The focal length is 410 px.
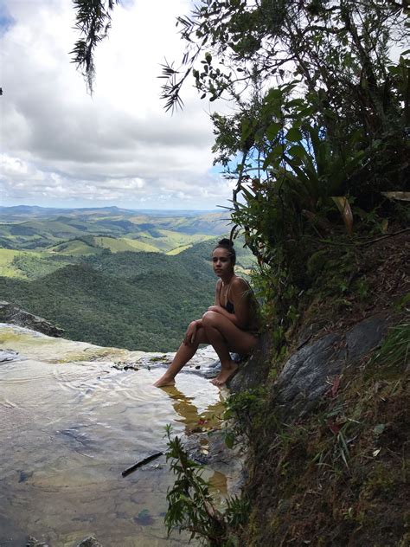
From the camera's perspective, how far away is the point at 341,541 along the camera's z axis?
53.9 inches

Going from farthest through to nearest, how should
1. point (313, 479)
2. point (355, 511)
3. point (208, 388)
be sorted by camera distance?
point (208, 388) > point (313, 479) > point (355, 511)

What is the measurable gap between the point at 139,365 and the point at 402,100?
532 centimetres

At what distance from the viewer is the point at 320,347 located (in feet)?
8.71

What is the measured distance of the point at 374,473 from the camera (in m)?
1.47

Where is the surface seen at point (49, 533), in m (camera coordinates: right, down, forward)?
(-0.92, 1.54, 2.44)

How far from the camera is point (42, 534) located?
2.43 metres

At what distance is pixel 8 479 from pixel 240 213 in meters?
3.14

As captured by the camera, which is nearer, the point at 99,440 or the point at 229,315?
the point at 99,440

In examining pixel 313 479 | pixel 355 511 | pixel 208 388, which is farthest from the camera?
pixel 208 388

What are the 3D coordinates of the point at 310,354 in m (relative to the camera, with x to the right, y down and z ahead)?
(0.69, 0.52, 2.66)

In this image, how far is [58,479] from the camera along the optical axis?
3102 millimetres

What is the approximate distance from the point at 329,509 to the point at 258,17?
4.80 m

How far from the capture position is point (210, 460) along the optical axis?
3.32 m

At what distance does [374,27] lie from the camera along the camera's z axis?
3.88 meters

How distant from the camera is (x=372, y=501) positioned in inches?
54.8

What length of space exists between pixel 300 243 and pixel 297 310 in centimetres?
61

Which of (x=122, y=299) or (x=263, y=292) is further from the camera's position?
(x=122, y=299)

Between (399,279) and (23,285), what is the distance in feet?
210

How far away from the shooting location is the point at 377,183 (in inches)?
149

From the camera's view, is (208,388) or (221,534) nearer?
(221,534)

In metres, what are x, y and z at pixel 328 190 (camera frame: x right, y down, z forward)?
(1.16, -0.78, 3.86)

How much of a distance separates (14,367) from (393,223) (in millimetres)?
6032
